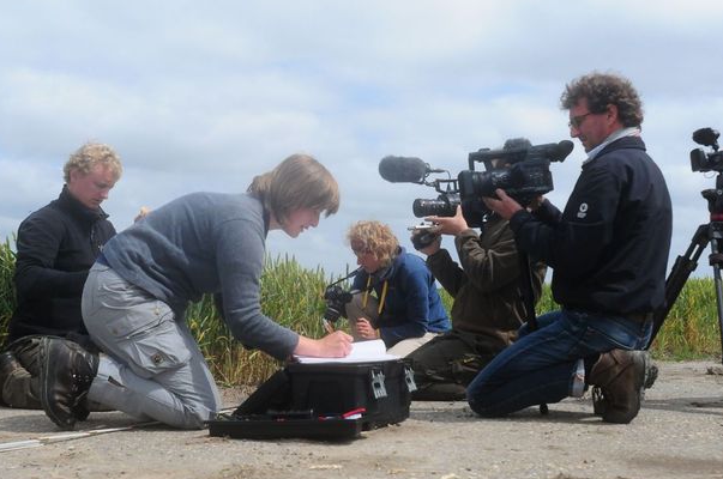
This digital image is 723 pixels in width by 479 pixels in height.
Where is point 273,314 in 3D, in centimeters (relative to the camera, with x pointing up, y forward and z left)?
(-70, 875, 82)

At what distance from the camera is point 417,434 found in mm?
4852

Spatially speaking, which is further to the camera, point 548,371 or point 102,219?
point 102,219

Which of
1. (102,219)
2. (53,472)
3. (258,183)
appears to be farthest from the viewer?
(102,219)

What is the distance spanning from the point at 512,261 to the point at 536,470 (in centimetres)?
220

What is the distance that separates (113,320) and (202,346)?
121 inches

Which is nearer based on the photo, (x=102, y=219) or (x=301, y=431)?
(x=301, y=431)

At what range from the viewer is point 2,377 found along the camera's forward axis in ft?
21.0

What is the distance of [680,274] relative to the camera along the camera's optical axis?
6.35 metres

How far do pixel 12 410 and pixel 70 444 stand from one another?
194cm

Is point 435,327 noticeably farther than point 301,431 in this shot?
Yes

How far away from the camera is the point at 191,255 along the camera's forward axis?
497 centimetres

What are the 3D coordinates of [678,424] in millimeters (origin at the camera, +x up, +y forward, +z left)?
(-1068, 5439, -1824)

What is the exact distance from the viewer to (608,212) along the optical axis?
16.6ft

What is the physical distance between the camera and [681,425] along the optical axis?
17.7 feet

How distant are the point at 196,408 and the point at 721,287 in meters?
3.46

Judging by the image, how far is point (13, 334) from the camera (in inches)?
260

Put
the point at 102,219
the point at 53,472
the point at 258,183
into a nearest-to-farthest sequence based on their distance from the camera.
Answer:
the point at 53,472, the point at 258,183, the point at 102,219

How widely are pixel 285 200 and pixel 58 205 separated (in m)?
2.41

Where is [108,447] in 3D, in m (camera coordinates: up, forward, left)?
(-1.01, 4.53, 1.23)

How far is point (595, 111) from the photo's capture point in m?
5.42

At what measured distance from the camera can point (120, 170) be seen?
6590 mm

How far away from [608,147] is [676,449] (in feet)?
5.71
